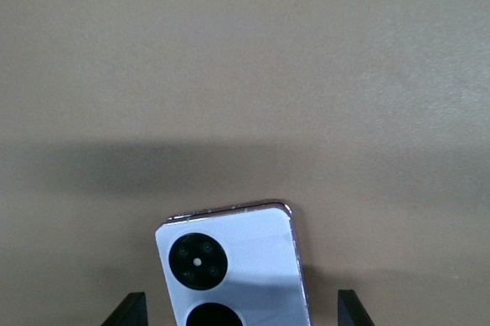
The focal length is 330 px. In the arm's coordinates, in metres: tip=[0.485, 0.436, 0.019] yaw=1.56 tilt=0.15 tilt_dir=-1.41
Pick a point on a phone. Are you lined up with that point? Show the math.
Phone: at (231, 265)
Going straight down, the gripper lands at: (243, 296)
Gap right in the picture ≈ -0.006 m
Gap up in the picture ≈ 0.017 m
Picture right, in the arm's axes = (cos(yaw), sin(yaw)) = (cos(1.56), sin(1.56)) = (0.011, 1.000)
Picture up, in the arm's axes = (-sin(yaw), cos(yaw)) = (-1.000, 0.011)
Move = gap right * picture right + gap up * picture up = -0.006 * (0.011, 1.000) + 0.017 * (-1.000, 0.011) = (-0.017, -0.006) m
Target = tip + move = (0.485, 0.436) + (-0.017, -0.006) = (0.468, 0.430) m
Distance to move = sqrt((-0.017)^2 + (-0.006)^2) = 0.018 m
Lined up (within 0.02 m)? 0.018 < 0.02, so yes
